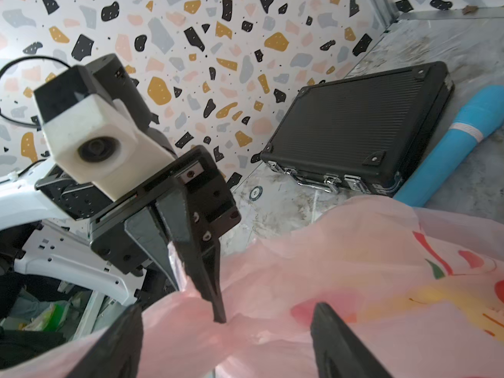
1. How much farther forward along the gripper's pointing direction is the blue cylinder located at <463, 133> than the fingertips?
about 25.3cm
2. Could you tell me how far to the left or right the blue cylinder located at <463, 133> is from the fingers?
right by 29.7cm
